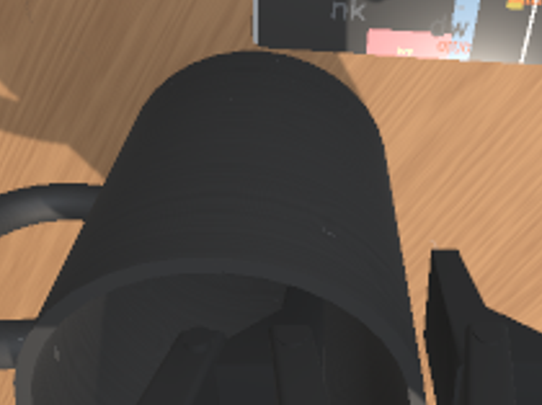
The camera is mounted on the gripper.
The camera sees the surface at (x=514, y=73) at a depth of 180 mm.
The distance from the camera to the mug at pixel (x=200, y=202) comes out to 120 mm.
From where the picture was taken, the surface at (x=130, y=341) is about 172 mm away.
The distance from the camera to the surface at (x=499, y=233) comes out to 208 mm.
Between the surface at (x=499, y=233) and the mug at pixel (x=200, y=202), the distance is 122 mm.
From where the picture was taken, the surface at (x=215, y=140) is about 140 mm away.
